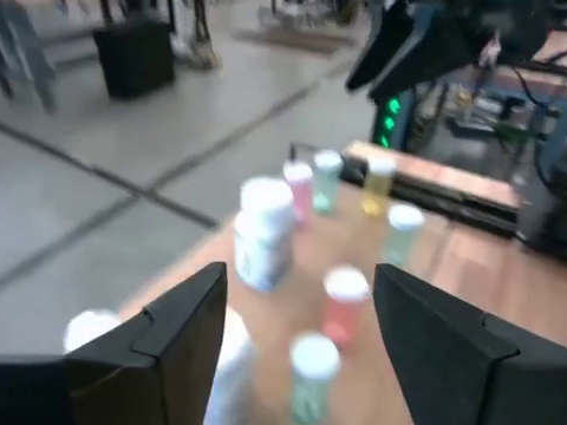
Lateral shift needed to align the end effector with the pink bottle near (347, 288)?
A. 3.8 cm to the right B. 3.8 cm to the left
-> A. 3.8 cm to the right
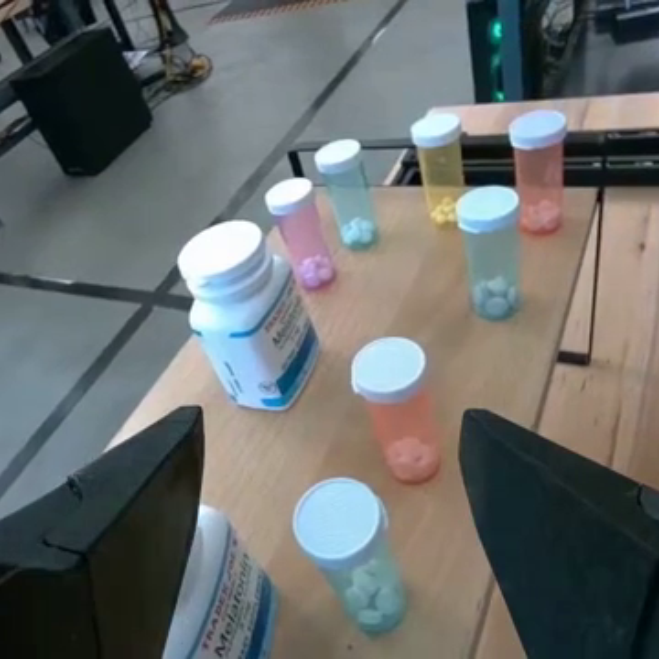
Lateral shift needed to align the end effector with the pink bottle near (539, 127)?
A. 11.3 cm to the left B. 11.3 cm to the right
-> B. 11.3 cm to the right
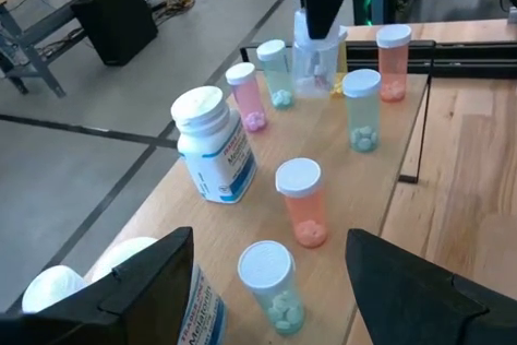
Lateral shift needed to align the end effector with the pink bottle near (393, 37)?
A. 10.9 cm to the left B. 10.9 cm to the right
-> B. 10.9 cm to the right
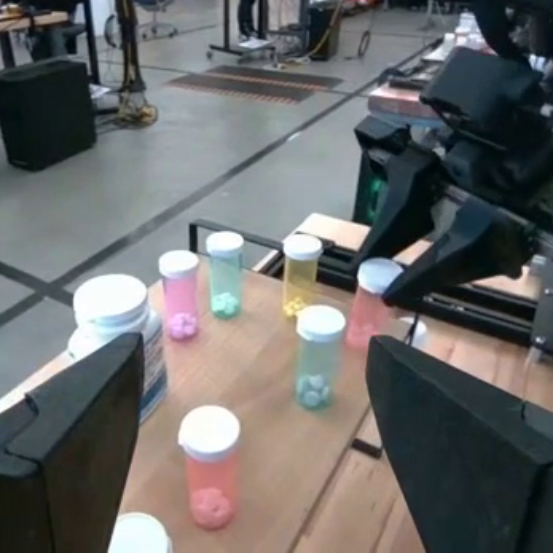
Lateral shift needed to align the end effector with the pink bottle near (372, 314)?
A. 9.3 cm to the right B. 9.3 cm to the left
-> A. 9.3 cm to the right
